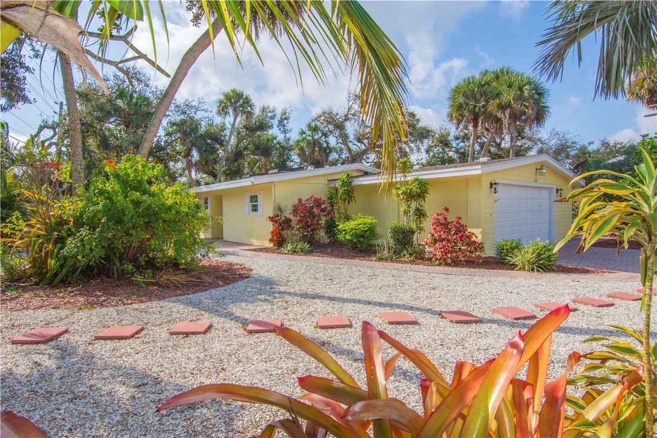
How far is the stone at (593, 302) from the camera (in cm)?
552.7
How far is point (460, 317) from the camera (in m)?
4.814
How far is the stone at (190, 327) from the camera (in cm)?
443.2
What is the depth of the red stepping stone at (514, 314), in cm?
497.7
